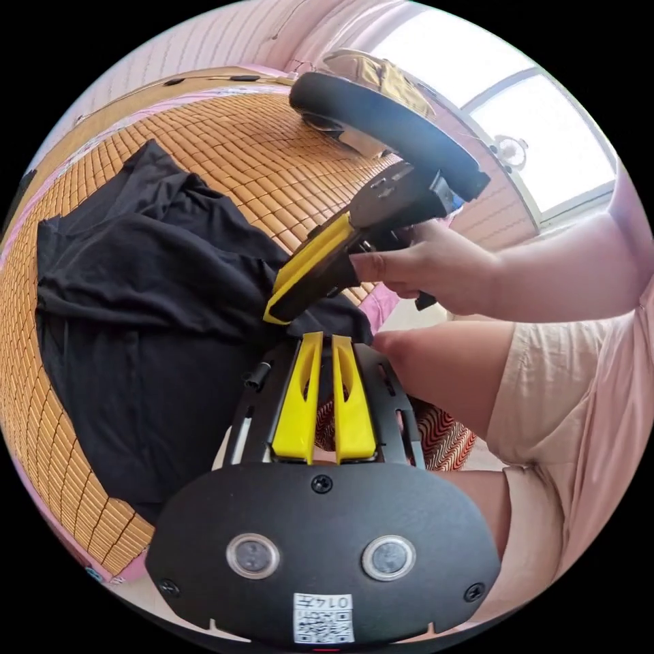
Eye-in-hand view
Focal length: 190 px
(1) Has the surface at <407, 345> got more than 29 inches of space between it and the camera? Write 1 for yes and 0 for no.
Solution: 0
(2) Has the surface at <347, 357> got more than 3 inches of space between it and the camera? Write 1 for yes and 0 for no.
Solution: 1
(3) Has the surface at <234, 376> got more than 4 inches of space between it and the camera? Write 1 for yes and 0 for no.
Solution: 1
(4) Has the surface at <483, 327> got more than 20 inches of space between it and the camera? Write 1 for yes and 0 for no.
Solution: 0
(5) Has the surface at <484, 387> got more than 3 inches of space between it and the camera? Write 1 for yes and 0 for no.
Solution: 1
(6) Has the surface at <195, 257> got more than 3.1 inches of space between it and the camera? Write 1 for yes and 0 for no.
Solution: 1
